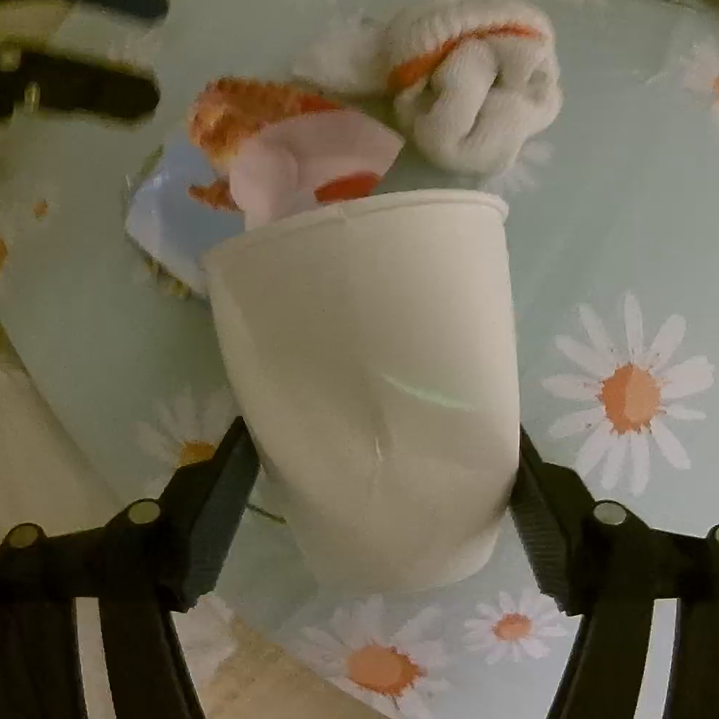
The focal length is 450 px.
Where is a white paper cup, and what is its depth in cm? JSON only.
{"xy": [373, 383], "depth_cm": 8.8}
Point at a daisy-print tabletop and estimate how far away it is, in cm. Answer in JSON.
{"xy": [698, 209], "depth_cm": 13.3}
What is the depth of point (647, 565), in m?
0.056
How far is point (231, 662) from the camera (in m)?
0.139
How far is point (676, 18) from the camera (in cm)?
14.5
